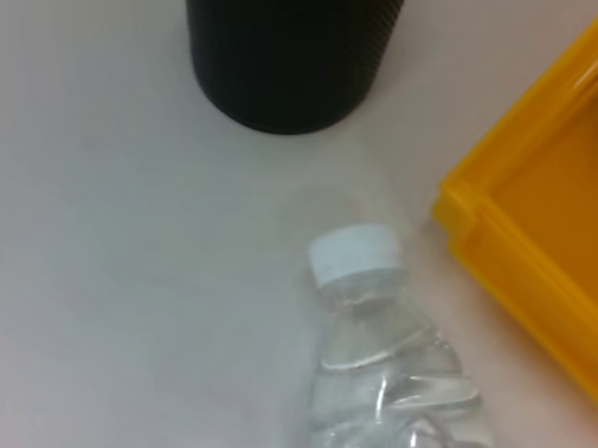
**does pixel (328, 319) exceed 13 centimetres in distance from the camera
Format: JSON**
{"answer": true}

**does pixel (399, 41) exceed 20 centimetres in distance from the camera
Format: JSON**
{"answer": true}

**does pixel (264, 394) exceed 14 centimetres in distance from the camera
Format: JSON**
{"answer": true}

**does pixel (586, 248) exceed 20 centimetres in distance from the camera
Format: JSON**
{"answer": true}

**does pixel (323, 26) exceed 30 centimetres in distance from the camera
Format: JSON**
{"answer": false}

**does pixel (329, 179) exceed 70 centimetres in distance from the camera
Format: JSON**
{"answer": false}

**How far away does pixel (124, 215) sit from the point where this was shot? In centimeters, please. A rough figure will do. Format: JSON**
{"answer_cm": 28}

